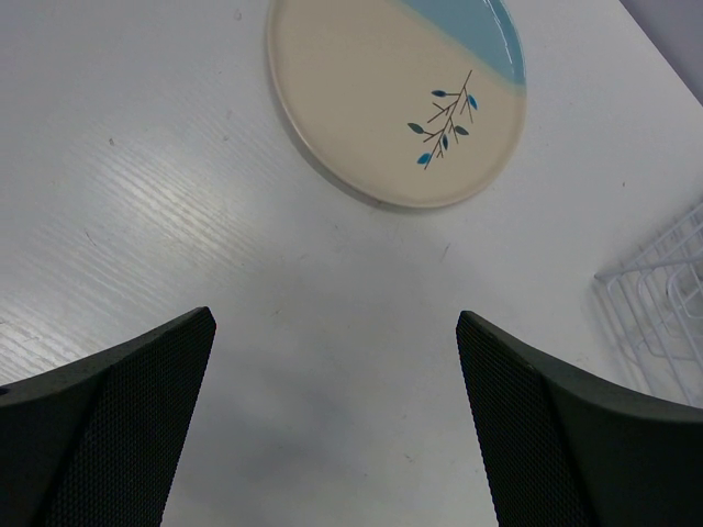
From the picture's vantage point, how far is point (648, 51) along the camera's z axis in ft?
1.335

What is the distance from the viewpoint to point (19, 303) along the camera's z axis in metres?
0.226

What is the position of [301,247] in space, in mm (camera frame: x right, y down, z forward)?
(-32, -12, 282)

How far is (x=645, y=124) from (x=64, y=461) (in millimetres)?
495

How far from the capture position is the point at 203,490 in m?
0.255

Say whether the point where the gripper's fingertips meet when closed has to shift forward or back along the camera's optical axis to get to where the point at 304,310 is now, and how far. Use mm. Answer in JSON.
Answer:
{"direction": "forward", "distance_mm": 132}

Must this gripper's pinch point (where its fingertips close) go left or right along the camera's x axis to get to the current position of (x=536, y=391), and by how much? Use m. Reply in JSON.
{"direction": "right", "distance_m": 0.044}

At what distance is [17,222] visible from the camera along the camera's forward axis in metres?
0.227

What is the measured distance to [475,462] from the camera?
1.060ft

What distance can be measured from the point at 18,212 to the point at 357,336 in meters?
0.209

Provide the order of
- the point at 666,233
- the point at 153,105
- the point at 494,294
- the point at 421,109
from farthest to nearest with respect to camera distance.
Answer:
the point at 666,233 → the point at 494,294 → the point at 421,109 → the point at 153,105

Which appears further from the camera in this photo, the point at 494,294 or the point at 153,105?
the point at 494,294

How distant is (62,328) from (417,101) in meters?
0.269

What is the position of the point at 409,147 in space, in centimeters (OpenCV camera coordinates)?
(4.2, -8.5, 30.7)

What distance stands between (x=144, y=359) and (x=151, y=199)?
0.176 m

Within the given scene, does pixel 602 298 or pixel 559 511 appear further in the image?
pixel 602 298

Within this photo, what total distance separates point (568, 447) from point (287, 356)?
21.9 cm

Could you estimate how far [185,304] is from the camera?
0.255m

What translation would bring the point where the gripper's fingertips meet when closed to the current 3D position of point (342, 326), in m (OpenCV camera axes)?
(0.001, 0.023, 0.141)

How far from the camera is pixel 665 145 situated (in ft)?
1.350

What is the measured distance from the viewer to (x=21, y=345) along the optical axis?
8.89 inches

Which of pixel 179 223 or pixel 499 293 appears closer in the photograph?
pixel 179 223

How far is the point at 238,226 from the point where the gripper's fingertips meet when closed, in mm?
142

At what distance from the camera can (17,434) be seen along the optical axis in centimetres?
6.4

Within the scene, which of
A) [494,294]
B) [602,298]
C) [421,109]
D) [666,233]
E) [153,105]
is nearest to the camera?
[153,105]

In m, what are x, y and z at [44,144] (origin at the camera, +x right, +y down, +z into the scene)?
(-0.168, -0.067, 0.234)

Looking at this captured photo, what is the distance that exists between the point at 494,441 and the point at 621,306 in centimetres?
34.1
